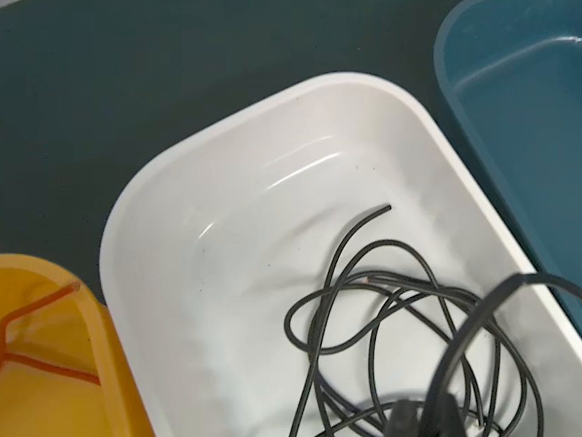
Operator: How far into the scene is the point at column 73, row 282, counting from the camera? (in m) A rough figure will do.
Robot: 0.22 metres
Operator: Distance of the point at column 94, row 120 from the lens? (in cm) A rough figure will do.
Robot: 33 centimetres
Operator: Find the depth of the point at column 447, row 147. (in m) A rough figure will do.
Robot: 0.22 metres
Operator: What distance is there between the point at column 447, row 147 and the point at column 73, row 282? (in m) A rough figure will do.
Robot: 0.17 metres
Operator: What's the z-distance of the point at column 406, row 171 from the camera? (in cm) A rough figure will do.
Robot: 27 centimetres
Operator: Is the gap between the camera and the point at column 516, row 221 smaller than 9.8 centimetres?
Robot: No
